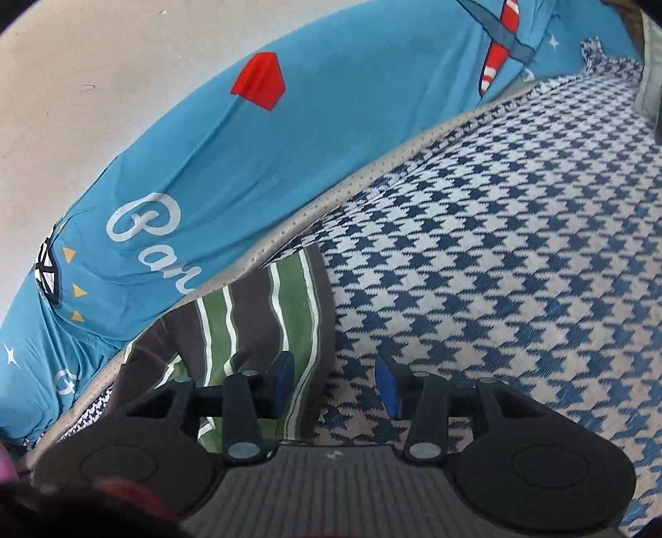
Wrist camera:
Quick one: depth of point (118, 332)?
11.9in.

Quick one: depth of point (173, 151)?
9.7in.

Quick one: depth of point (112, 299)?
11.2in.

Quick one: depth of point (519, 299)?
6.4in.

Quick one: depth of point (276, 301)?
9.0in.

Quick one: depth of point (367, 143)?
11.2in.

